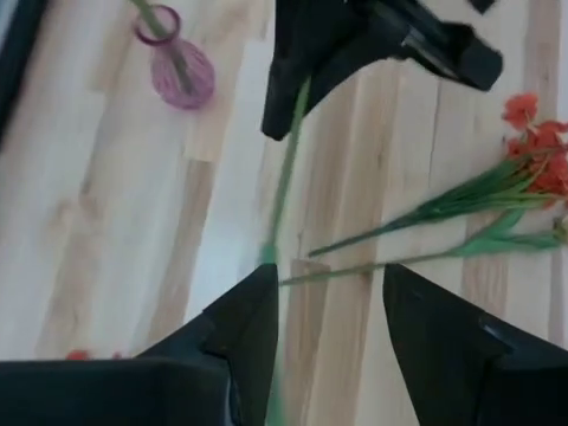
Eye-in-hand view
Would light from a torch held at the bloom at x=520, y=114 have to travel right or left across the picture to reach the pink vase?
left
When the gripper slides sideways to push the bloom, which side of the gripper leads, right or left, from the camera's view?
right
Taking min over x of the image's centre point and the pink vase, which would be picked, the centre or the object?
the object
